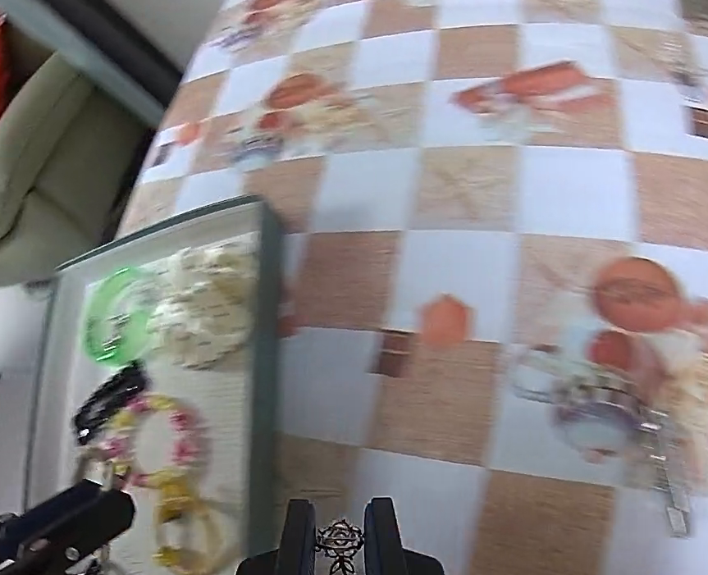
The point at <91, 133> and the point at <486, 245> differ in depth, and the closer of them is the point at <486, 245>.
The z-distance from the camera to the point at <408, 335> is 27 cm.
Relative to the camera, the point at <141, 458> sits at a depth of 30 cm.
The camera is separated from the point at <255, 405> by 26 cm.
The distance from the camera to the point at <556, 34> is 32 cm.
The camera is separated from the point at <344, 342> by 28 cm.
